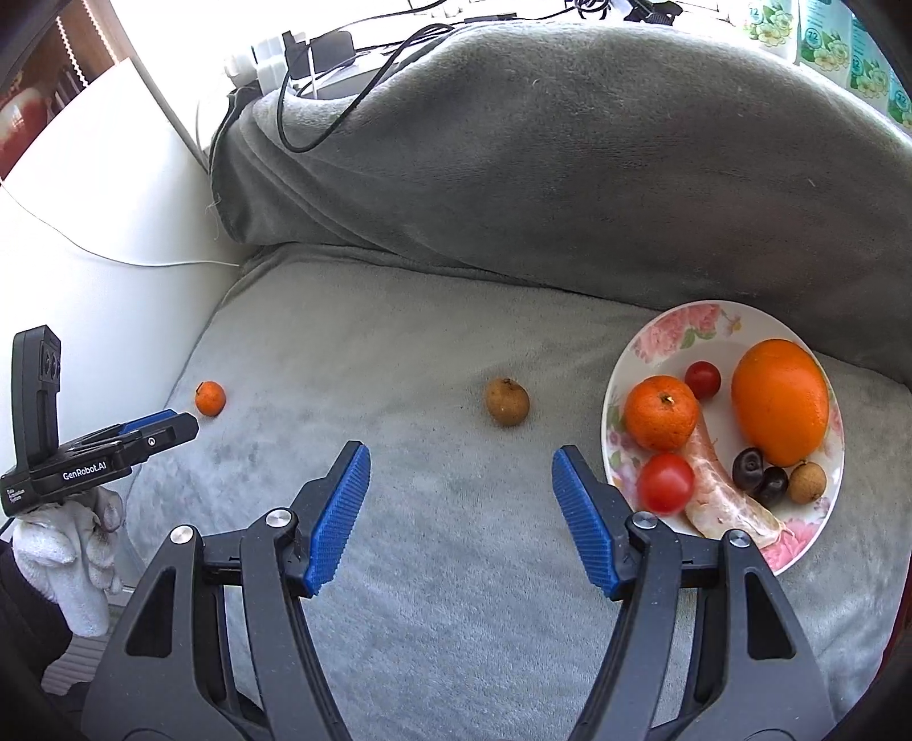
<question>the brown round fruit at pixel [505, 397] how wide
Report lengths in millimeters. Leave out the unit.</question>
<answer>31</answer>
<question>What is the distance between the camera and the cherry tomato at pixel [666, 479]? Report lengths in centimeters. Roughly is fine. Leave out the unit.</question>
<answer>14</answer>
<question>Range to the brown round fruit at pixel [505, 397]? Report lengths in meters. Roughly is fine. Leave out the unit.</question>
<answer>0.21</answer>
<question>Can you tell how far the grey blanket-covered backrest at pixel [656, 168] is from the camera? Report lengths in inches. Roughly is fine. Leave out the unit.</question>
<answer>6</answer>
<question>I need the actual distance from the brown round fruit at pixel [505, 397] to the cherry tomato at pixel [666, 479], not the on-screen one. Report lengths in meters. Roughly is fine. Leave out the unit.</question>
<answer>0.11</answer>
